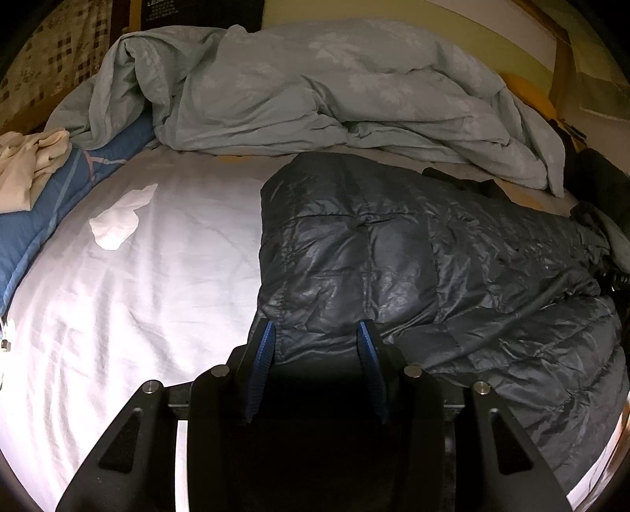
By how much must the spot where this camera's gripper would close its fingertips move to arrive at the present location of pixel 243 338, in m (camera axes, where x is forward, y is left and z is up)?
(0.017, 0.045, -0.014)

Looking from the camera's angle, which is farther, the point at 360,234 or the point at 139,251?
the point at 139,251

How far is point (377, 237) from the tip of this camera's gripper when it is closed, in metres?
0.062

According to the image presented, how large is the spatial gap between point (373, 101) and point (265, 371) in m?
0.447

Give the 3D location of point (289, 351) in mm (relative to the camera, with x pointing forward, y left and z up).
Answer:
(111, 12, -42)

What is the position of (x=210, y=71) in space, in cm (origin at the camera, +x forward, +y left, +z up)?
(36.4, 22.2, 41.3)

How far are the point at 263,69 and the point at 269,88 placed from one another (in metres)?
0.073

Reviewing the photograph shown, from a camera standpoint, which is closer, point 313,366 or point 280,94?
point 313,366

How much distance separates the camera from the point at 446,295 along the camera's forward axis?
123 mm

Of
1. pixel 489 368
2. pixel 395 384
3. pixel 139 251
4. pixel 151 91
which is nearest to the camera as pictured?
pixel 395 384

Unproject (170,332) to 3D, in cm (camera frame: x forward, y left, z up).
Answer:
(14.2, 9.9, -4.8)

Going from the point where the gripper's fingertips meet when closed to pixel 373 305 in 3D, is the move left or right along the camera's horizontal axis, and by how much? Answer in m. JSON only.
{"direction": "right", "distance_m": 0.030}

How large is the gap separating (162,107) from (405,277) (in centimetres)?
56.6

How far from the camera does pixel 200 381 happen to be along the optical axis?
6.8cm

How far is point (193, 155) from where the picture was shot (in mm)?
353

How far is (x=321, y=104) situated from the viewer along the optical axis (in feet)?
1.204

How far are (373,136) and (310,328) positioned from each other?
1.343 ft

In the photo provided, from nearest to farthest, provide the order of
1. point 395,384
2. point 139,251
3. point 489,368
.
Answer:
point 395,384 → point 489,368 → point 139,251

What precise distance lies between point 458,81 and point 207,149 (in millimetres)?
629

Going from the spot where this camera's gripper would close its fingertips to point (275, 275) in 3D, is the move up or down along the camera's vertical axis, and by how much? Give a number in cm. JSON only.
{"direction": "up", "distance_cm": 2.8}

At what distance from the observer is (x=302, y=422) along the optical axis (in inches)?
3.60

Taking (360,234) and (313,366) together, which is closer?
(313,366)

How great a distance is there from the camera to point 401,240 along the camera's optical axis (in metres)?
0.135

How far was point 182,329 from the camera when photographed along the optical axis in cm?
14.5

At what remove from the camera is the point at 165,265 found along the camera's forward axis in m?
0.181

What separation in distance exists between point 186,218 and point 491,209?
319mm

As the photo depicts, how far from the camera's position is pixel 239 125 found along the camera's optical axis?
1.120ft
